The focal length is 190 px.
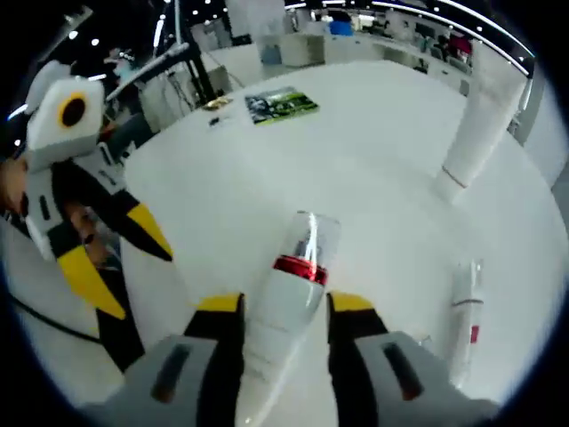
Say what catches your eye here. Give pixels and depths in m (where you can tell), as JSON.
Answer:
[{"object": "white bottle", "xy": [288, 307]}, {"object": "green packet", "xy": [280, 103], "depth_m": 0.315}, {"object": "small white tube", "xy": [463, 307]}, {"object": "table", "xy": [373, 179], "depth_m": 0.193}, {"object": "tall white tube", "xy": [475, 132]}]

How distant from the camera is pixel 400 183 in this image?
18.5 centimetres

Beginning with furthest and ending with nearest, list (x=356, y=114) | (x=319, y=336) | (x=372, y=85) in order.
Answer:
(x=372, y=85), (x=356, y=114), (x=319, y=336)

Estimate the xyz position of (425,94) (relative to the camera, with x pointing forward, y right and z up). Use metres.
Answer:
(0.343, 0.406, 0.341)

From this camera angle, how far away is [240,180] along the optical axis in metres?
0.215

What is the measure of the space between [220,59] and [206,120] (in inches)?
66.75

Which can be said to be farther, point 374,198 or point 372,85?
point 372,85

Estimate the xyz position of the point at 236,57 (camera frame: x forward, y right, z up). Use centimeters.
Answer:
(131.7, -48.8, 152.2)

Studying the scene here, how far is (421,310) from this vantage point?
11.1cm

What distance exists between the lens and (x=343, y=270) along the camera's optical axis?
0.474 ft

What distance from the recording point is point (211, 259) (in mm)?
164

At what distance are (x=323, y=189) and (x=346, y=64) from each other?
0.631 meters

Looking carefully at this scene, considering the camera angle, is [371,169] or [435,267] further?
[371,169]

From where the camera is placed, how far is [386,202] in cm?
17.5

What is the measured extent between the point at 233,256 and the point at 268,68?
4113 mm

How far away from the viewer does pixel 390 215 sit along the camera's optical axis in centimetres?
16.6

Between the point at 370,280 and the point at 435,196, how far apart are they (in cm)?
13.6

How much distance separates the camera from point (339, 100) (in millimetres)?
308
